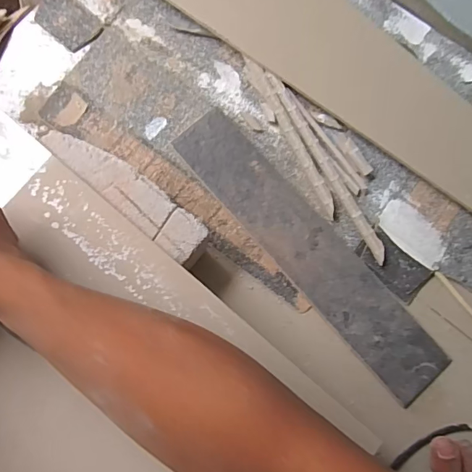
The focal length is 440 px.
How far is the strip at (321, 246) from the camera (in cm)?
50.0
